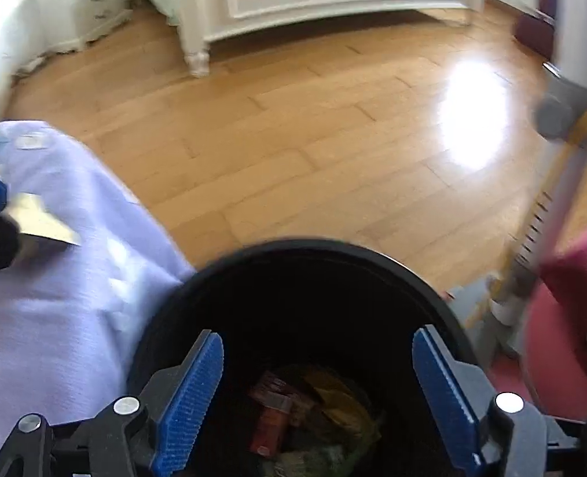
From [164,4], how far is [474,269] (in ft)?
6.26

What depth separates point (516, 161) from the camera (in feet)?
3.33

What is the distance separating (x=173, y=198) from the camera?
3.107 ft

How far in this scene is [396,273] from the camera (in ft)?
0.92

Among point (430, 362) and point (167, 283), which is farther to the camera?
point (167, 283)

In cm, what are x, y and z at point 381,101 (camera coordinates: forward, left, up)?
(121.0, -31.5, 50.4)

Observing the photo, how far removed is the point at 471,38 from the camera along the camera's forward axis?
1703mm

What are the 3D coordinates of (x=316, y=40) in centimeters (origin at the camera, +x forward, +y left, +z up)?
(157.6, -10.3, 98.8)

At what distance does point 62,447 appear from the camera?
0.06 metres

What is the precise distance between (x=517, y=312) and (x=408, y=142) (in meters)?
0.70

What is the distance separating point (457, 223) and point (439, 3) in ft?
5.43

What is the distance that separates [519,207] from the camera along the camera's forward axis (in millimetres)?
895

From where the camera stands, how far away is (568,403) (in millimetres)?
248

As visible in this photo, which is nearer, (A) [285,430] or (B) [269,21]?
(A) [285,430]

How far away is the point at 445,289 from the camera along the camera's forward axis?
75.3cm

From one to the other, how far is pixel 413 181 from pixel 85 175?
888 millimetres

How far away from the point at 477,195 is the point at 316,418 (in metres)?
0.80

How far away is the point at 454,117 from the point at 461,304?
819 mm

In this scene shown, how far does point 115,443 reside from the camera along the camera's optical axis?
5.9 cm

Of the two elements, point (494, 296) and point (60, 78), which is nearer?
point (494, 296)

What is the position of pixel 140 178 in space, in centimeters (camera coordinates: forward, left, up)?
(101.1, 47.1, 18.5)

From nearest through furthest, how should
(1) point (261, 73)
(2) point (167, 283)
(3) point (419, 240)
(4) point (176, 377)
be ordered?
(4) point (176, 377), (2) point (167, 283), (3) point (419, 240), (1) point (261, 73)

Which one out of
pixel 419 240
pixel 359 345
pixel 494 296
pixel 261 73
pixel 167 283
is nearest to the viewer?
pixel 167 283
